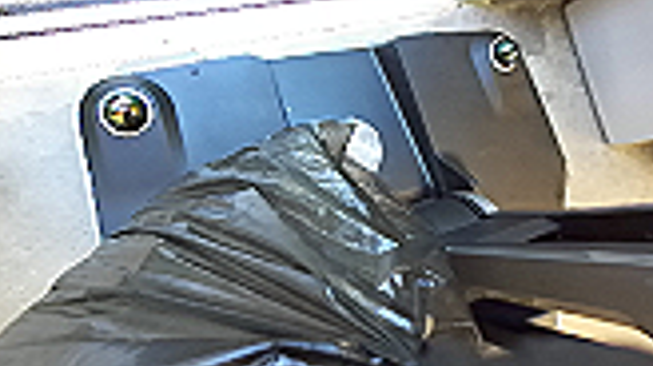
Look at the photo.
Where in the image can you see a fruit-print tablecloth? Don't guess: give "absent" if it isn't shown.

absent

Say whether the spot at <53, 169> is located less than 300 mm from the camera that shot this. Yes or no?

No.

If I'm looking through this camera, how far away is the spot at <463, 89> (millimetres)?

Approximately 546 mm.

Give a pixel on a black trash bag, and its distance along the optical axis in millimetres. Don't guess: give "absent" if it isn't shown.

<244, 252>, 144 mm

